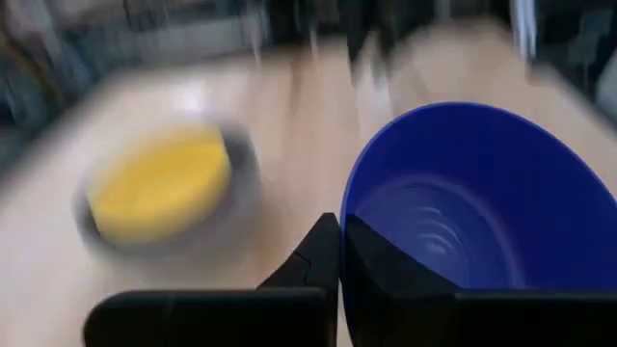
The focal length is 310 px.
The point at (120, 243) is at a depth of two hundred thirty-one millimetres.
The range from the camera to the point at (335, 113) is four hundred twenty-five millimetres.
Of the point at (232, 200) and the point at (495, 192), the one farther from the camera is the point at (232, 200).
